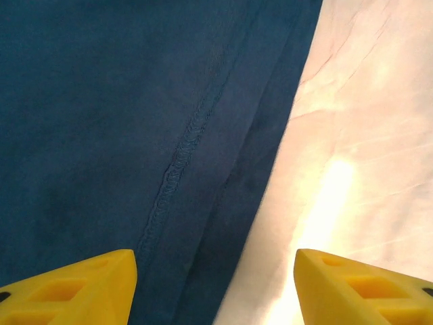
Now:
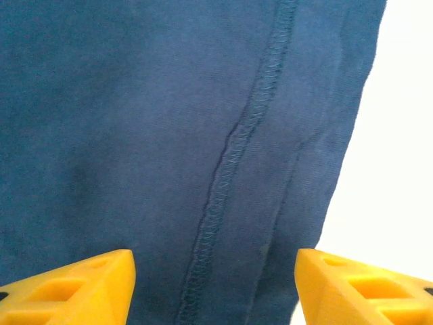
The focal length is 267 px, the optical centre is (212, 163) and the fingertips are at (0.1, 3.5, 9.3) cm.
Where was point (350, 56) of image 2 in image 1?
[265, 120]
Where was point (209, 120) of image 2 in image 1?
[149, 161]
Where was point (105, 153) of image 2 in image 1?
[73, 180]
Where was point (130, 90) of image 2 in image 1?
[97, 135]
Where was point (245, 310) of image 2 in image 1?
[170, 320]
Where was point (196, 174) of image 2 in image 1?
[140, 201]
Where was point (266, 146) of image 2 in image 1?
[193, 183]
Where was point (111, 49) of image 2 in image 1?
[88, 105]
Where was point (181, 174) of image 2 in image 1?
[129, 200]
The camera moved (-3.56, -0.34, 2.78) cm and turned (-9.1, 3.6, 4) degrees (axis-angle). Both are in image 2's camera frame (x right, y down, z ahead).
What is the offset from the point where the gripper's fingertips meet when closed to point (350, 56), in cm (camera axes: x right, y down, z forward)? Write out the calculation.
Match in image 1: (265, 120)
Lens distortion: small
With the camera's turn undone = (265, 120) rotated by (9.1, -3.6, -4) degrees = (245, 72)
Parallax in x = 245 - 350 = -105 px
Pixels from centre = 245 - 212 = 33 px
Depth = (focal length * move right - pixels from centre * move ahead) / parallax = (267 * (-3.56) - 33 * 2.78) / (-105) = (-950.52 - 91.74) / (-105) = -1042.26 / (-105) = 9.9 cm
Right of the camera = (x - centre x) * depth / focal length = (350 - 212) * 9.9 / 267 = 5.1 cm
Down from the camera = (y - centre y) * depth / focal length = (56 - 163) * 9.9 / 267 = -4.0 cm
Offset = (right, down, depth) - fingertips = (5.1, -4.0, 9.9) - (0.1, 3.5, 9.3) = (5.0, -7.5, 0.6) cm
Between the fingers? no
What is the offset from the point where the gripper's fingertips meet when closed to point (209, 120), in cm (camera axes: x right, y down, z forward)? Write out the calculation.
Match in image 1: (149, 161)
Lens distortion: small
With the camera's turn undone = (149, 161) rotated by (9.1, -3.6, -4) degrees = (129, 123)
Parallax in x = 129 - 209 = -80 px
Pixels from centre = 129 - 212 = -83 px
Depth = (focal length * move right - pixels from centre * move ahead) / parallax = (267 * (-3.56) - (-83) * 2.78) / (-80) = (-950.52 - (-230.74)) / (-80) = -719.78 / (-80) = 9.0 cm
Right of the camera = (x - centre x) * depth / focal length = (209 - 212) * 9.0 / 267 = -0.1 cm
Down from the camera = (y - centre y) * depth / focal length = (120 - 163) * 9.0 / 267 = -1.4 cm
Offset = (right, down, depth) - fingertips = (-0.1, -1.4, 9.0) - (0.1, 3.5, 9.3) = (-0.2, -4.9, -0.3) cm
Between the fingers? no
